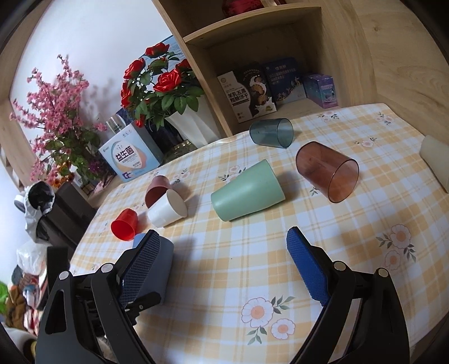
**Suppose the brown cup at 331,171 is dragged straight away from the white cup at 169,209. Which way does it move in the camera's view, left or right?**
right

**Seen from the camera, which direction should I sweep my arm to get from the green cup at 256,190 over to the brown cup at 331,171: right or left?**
right

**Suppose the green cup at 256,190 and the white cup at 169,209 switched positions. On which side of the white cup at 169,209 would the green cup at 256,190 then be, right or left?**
left

